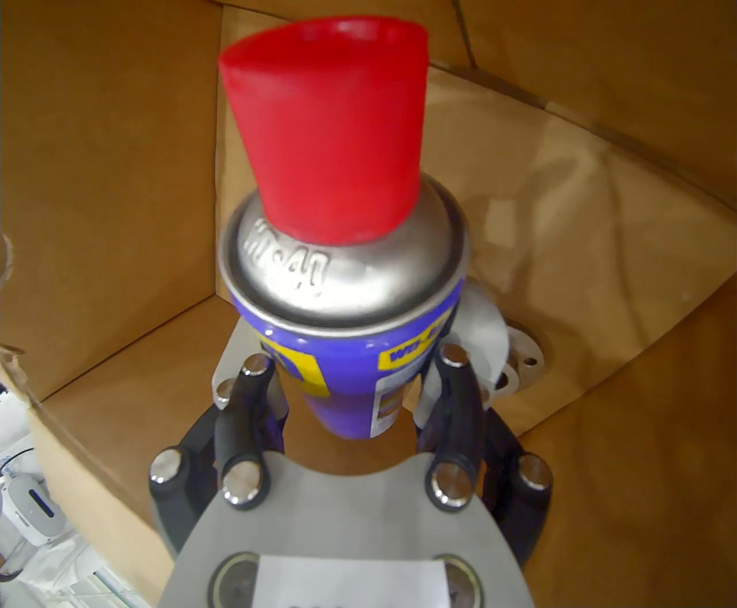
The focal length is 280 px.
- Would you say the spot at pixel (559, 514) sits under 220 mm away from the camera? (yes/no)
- Yes
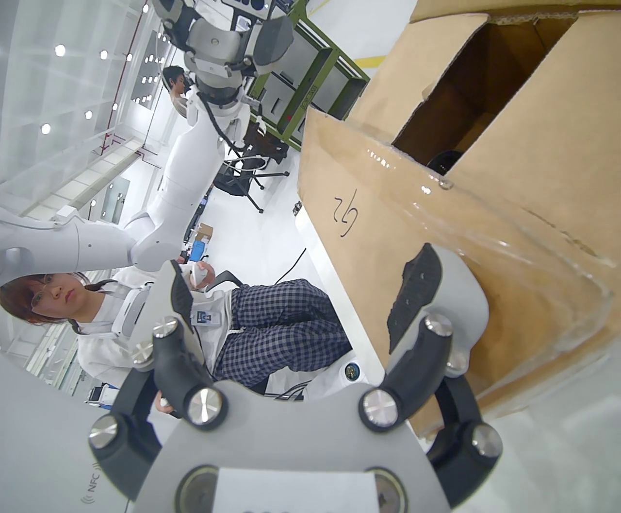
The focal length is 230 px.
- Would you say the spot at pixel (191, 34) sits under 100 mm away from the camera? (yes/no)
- No
